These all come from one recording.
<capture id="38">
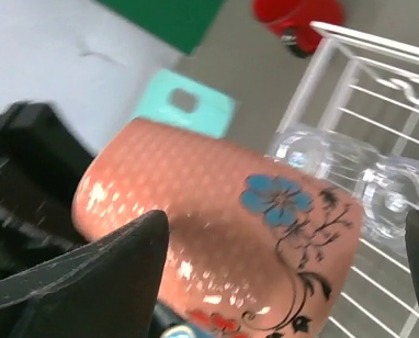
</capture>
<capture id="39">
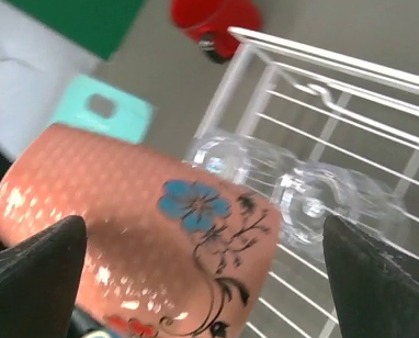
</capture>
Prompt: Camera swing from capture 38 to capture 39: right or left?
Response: Right.

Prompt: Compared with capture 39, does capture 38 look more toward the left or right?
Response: Left.

